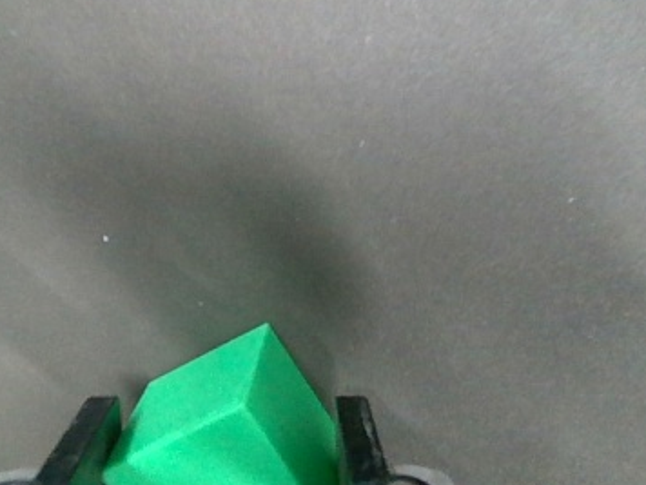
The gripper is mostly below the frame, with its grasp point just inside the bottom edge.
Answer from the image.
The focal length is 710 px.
Input: What distance is the green cube from the robot's fingertips in cm? No need to be exact. Write numbers in words.
Output: three centimetres
